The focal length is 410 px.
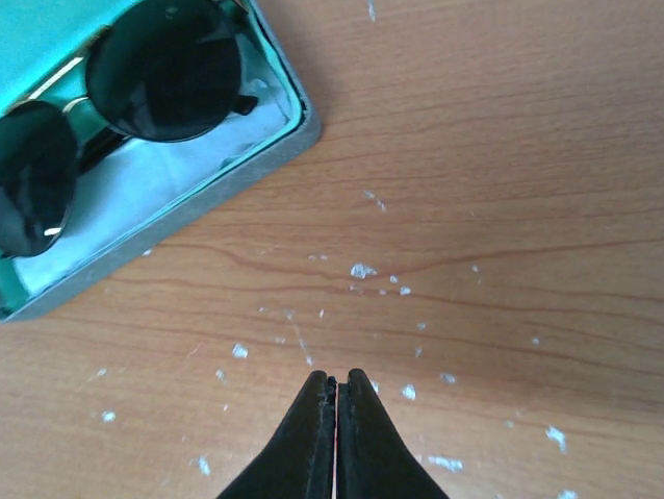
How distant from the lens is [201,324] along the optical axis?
0.161 metres

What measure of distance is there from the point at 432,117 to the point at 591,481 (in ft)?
0.409

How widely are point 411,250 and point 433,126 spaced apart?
0.044 metres

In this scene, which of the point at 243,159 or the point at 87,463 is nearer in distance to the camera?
the point at 243,159

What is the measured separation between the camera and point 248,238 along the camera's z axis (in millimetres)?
159

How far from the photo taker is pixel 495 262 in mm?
133

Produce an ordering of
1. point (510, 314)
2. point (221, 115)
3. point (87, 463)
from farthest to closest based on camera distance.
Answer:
point (87, 463) → point (221, 115) → point (510, 314)

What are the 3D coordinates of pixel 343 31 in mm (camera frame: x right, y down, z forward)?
(5, -84, 155)

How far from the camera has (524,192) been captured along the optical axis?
0.433 feet

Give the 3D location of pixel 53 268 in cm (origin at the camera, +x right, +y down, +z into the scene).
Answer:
(-12.5, 0.8, 18.1)

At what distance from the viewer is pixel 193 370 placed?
16.0 centimetres

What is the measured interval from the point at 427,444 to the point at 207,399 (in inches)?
3.27

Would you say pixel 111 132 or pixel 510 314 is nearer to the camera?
pixel 510 314

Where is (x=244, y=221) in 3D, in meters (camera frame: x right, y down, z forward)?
(-0.034, -0.011, 0.160)

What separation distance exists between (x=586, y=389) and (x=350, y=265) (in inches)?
3.26

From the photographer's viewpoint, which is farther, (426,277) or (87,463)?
(87,463)

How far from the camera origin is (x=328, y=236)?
0.491 ft

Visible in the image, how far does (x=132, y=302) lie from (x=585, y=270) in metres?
0.170

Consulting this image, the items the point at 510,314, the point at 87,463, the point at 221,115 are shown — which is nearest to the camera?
the point at 510,314

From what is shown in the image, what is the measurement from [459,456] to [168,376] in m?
0.113

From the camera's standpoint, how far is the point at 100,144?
0.573ft

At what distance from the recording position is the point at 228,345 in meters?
0.157

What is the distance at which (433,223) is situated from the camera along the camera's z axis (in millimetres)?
139
